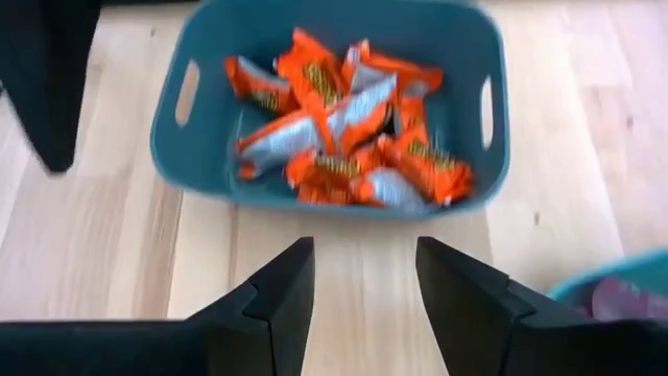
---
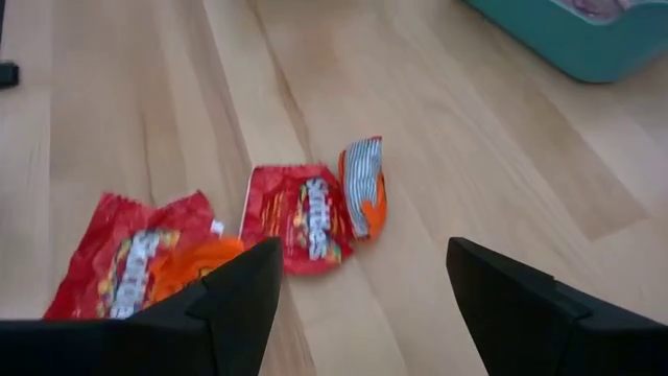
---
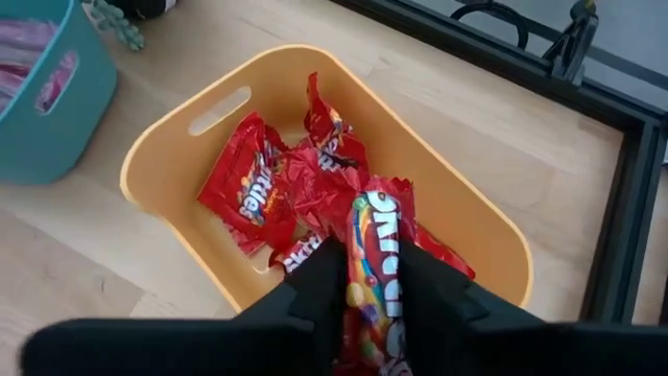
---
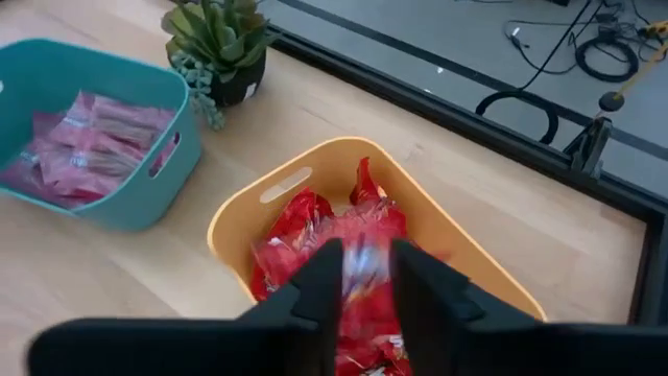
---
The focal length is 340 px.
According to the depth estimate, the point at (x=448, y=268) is 8.0 cm from the camera.
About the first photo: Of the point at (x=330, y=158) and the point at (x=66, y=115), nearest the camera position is the point at (x=66, y=115).
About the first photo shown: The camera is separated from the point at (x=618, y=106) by 27.6 cm.
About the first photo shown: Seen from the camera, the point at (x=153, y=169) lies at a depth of 27.9 cm.
